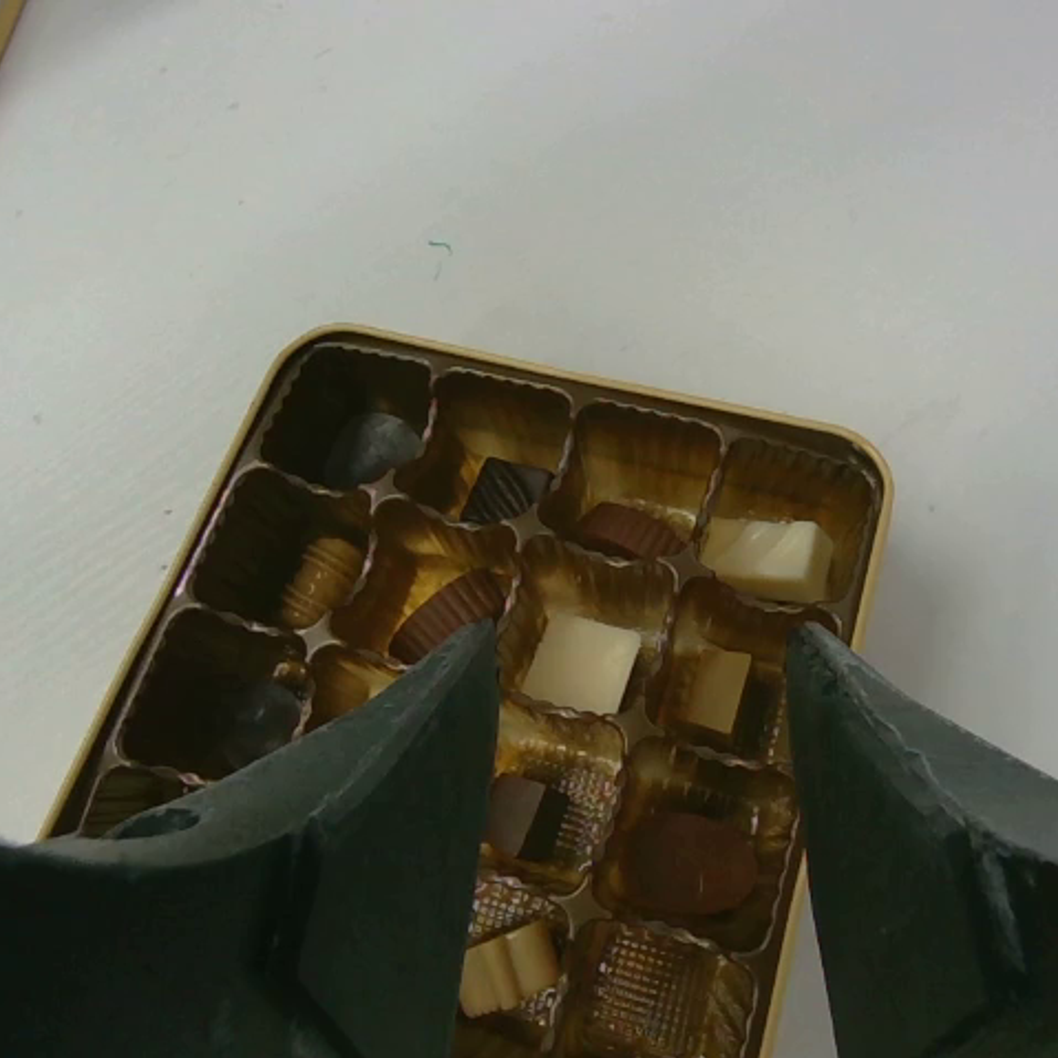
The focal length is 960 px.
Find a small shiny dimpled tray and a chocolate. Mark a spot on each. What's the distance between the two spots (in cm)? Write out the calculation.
Small shiny dimpled tray: pixel (429, 462), depth: about 27.6 cm
Chocolate: pixel (480, 590), depth: about 26.6 cm
Offset in the image plane: about 4.0 cm
Depth offset = 27.6 - 26.6 = 1.0 cm
Straight-line distance = sqrt(offset in the image plane^2 + depth offset^2) = sqrt(4.0^2 + 1.0^2) = 4.1 cm
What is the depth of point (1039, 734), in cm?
27.4
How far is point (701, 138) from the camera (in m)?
0.369
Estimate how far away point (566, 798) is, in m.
0.261
